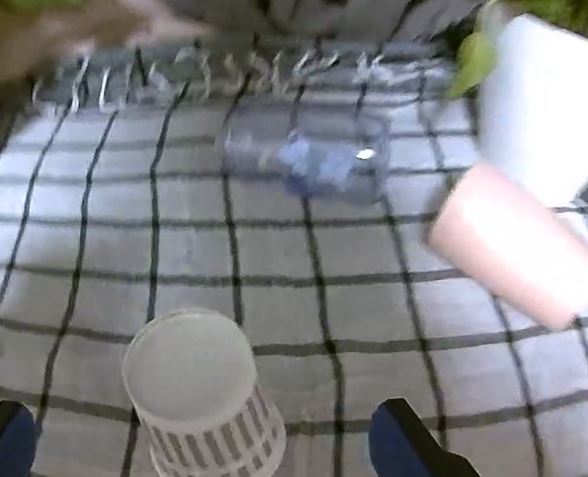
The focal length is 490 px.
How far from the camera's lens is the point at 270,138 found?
1.130 ft

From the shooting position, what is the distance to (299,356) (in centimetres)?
28.9

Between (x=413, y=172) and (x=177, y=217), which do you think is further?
(x=413, y=172)

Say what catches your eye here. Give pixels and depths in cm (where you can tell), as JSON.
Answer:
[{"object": "white plant pot", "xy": [555, 110], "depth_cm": 31.3}, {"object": "clear glass", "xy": [310, 161]}, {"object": "pink cup", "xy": [512, 252], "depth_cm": 28.2}]

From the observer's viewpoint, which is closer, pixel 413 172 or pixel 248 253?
pixel 248 253

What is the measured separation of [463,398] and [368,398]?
5.9cm

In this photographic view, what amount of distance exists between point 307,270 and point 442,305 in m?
0.095

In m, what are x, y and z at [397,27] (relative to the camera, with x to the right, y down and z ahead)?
(0.114, -0.217, 0.465)

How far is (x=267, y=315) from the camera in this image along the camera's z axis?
12.16 inches

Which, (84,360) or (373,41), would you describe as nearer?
(84,360)

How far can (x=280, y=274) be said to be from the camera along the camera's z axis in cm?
33.2

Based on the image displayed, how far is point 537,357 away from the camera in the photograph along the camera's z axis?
0.938 feet

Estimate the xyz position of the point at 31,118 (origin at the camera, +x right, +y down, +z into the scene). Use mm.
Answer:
(-289, -142, 481)

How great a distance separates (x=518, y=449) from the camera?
0.245m

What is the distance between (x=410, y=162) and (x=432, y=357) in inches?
7.38

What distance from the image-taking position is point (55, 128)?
0.469 meters

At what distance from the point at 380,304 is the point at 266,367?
8.7 cm

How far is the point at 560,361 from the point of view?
28.3 centimetres
